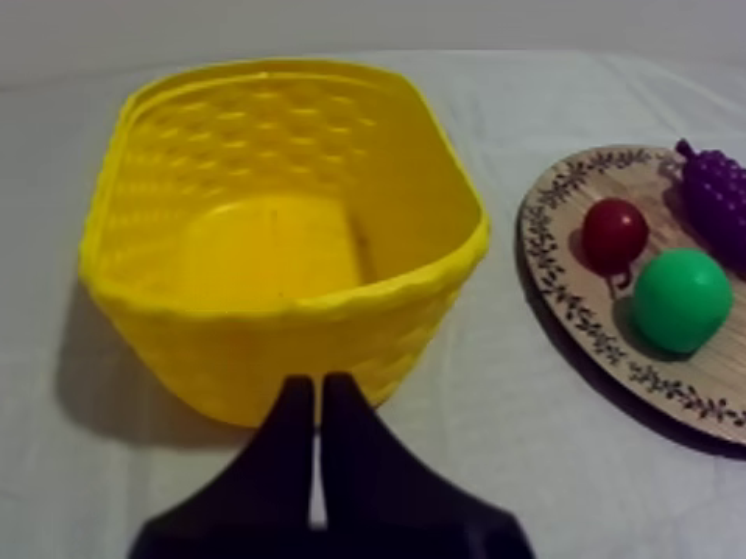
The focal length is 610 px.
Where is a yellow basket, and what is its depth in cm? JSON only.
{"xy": [285, 242], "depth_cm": 42.9}
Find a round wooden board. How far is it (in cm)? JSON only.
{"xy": [707, 388], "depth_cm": 31.4}
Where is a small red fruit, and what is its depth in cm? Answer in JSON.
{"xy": [612, 225], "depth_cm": 37.7}
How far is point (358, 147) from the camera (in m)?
0.43
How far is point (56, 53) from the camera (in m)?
0.63
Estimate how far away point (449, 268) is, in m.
0.25
